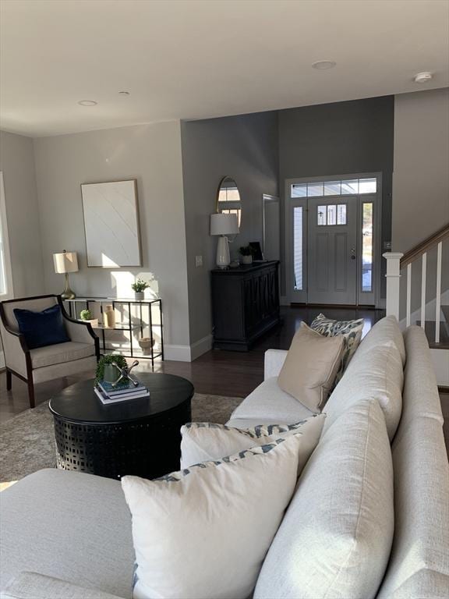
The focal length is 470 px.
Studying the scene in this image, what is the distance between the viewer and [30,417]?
3.71 metres

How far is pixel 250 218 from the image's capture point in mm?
7086

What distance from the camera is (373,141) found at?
26.0 ft

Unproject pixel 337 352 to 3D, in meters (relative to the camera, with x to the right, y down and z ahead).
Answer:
(0.60, 0.28, 2.49)

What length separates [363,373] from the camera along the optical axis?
1727 mm

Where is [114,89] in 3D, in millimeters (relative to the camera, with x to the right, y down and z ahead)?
(-879, -1685, 3799)

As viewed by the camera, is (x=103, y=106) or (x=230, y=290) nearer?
(x=103, y=106)

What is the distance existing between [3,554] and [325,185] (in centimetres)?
788

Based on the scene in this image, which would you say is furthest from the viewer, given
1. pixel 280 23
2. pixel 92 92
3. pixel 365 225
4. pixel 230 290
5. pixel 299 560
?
pixel 365 225

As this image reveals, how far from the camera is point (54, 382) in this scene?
4.64 m

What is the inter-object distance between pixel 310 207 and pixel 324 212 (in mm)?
272

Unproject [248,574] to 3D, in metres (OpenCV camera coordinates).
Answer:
(0.05, 0.60, 1.04)

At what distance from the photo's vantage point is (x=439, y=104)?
466 centimetres

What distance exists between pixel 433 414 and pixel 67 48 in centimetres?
294

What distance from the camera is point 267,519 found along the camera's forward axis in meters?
1.06

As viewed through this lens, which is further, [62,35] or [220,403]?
[220,403]

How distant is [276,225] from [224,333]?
3.50m

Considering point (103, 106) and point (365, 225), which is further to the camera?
point (365, 225)

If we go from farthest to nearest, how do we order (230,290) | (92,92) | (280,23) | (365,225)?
1. (365,225)
2. (230,290)
3. (92,92)
4. (280,23)

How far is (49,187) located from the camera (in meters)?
5.69

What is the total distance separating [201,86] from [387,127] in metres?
5.01

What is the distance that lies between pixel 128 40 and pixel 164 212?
2.39 meters

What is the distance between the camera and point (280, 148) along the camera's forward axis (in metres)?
8.52
